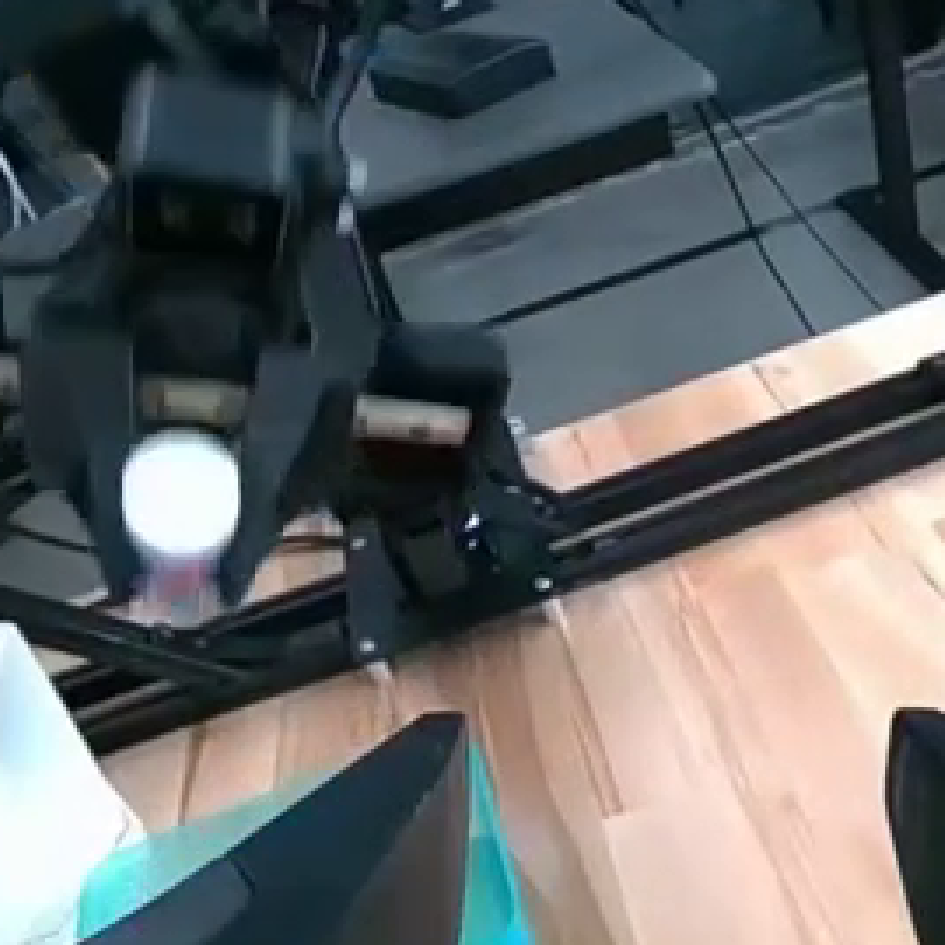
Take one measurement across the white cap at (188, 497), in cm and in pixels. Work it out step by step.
Actual size ≈ 2.7 cm
Edge pixels: (124, 497), (239, 497)
Size in the image = 239 - 124 = 115 px
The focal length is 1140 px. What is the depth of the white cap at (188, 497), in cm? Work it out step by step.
Depth = focal length * actual size / size in the image = 1140 * 2.7 / 115 = 26.8 cm
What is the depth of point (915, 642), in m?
0.56
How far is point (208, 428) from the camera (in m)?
0.30
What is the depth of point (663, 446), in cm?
74.5
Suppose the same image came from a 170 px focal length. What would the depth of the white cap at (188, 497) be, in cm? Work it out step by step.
Depth = focal length * actual size / size in the image = 170 * 2.7 / 115 = 4.0 cm
